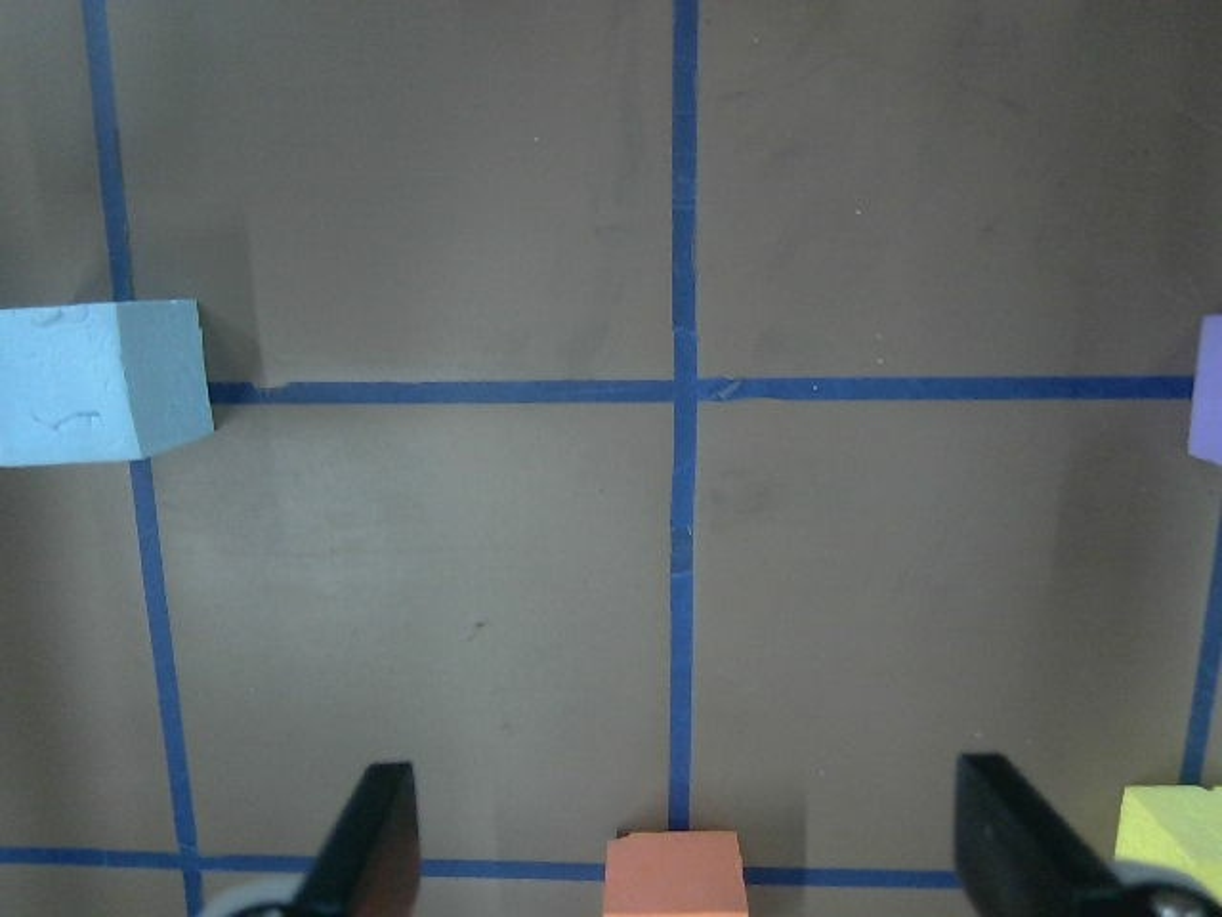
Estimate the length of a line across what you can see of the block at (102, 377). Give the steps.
Actual size ≈ 5.9 cm
Edge pixels: (99, 304), (107, 459)
Size in the image = √((107 - 99)² + (459 - 304)²) = 155 px
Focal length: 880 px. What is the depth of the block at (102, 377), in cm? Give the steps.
Distance = focal length · actual size / size in the image = 880 · 5.9 / 155 = 33.5 cm
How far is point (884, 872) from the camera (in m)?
0.426
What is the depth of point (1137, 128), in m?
0.350
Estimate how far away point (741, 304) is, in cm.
37.3
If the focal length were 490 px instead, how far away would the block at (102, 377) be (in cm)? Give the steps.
Distance = focal length · actual size / size in the image = 490 · 5.9 / 155 = 18.7 cm
